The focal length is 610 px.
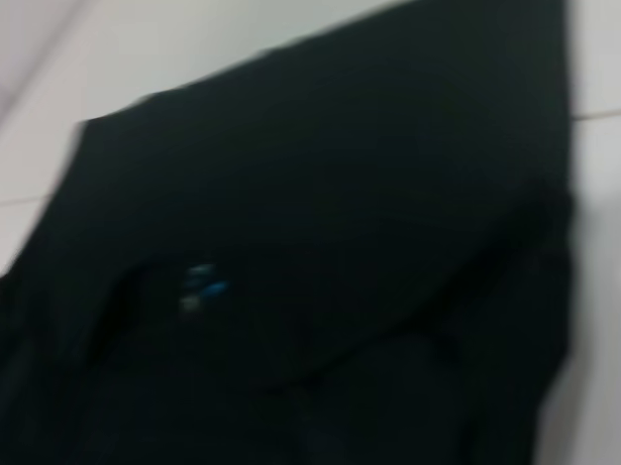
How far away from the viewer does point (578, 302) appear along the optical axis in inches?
11.59

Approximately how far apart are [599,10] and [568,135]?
121 mm

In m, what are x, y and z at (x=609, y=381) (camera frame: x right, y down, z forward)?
(0.129, 0.065, 0.265)

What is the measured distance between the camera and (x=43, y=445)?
0.446 metres

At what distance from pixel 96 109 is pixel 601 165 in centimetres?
64.4

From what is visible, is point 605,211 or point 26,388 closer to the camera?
point 605,211

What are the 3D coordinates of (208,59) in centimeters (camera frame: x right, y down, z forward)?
(-11.7, -19.9, 70.7)

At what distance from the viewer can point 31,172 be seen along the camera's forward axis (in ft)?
2.551

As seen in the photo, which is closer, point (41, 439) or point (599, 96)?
point (599, 96)

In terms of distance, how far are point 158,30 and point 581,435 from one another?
0.769 meters

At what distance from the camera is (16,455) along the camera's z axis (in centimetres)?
45.8

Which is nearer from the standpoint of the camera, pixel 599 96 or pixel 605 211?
pixel 605 211

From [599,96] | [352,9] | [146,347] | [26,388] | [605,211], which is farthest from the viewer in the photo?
[352,9]

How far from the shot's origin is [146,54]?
817 mm

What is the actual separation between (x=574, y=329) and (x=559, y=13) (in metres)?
0.230

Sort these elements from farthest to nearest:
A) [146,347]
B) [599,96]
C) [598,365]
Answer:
1. [146,347]
2. [599,96]
3. [598,365]

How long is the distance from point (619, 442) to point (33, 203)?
660 millimetres

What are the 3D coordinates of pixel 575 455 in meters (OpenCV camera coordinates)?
(0.110, 0.093, 0.255)

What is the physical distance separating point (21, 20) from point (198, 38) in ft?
1.080

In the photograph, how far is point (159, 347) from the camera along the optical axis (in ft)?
1.369

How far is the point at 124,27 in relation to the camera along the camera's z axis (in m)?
0.935

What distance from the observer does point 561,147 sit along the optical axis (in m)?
0.342

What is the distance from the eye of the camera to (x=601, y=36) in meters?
0.393
